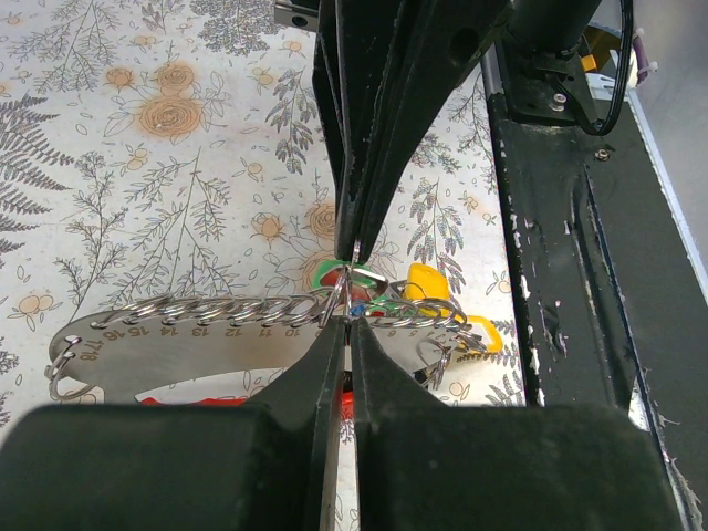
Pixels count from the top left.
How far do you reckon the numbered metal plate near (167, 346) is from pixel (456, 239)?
19 cm

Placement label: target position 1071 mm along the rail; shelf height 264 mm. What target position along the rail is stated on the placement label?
The stated target position along the rail is 1071 mm.

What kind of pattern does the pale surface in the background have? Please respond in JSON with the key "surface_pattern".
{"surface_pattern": "flowers and leafy plants"}

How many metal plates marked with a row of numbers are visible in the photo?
There is one metal plate marked with a row of numbers.

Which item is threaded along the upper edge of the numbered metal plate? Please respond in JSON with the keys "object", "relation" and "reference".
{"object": "metal chain", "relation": "along the upper edge of", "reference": "numbered metal plate"}

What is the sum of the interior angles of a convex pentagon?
540 degrees

